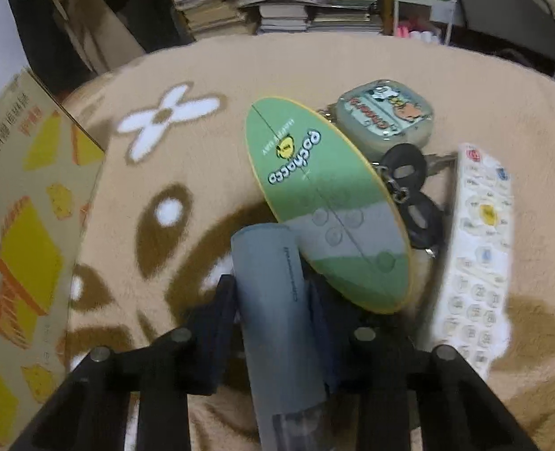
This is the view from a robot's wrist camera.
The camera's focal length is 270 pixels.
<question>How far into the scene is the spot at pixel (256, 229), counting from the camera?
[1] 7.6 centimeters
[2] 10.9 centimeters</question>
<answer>[2] 10.9 centimeters</answer>
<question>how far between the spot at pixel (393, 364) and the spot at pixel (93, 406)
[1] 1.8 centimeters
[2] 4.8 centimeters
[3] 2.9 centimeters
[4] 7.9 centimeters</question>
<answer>[4] 7.9 centimeters</answer>
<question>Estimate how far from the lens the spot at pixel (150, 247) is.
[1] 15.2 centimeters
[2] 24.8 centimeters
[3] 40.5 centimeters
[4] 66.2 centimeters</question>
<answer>[1] 15.2 centimeters</answer>
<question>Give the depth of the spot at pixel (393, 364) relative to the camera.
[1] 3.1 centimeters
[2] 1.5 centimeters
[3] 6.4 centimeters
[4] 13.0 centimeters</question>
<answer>[3] 6.4 centimeters</answer>
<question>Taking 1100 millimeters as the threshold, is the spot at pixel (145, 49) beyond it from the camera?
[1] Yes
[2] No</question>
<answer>[2] No</answer>
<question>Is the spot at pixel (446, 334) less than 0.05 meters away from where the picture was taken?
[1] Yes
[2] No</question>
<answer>[2] No</answer>
